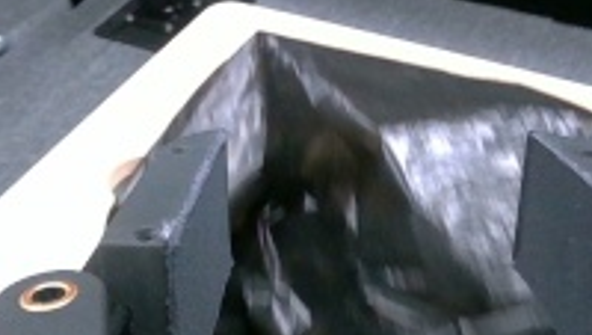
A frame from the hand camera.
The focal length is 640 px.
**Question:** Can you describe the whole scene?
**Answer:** Two dark gripper jaws stand at the left and right, with crumpled, glossy black material between and beyond them. A pale, cream-coloured rim runs around the black material, and a grey surface lies outside it. The picture is somewhat blurry, and a rounded dark part with a copper-coloured ring sits in the lower left corner.

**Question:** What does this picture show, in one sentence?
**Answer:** A wrist or gripper camera looks between two dark gripper jaws at crumpled, shiny black sheeting, with a pale rim around it.

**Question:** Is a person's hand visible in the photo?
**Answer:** No, no hand can be seen.

**Question:** Guess how far the black bag at pixel (404, 271) is from the lens. Give it in mm.
**Answer:** 119

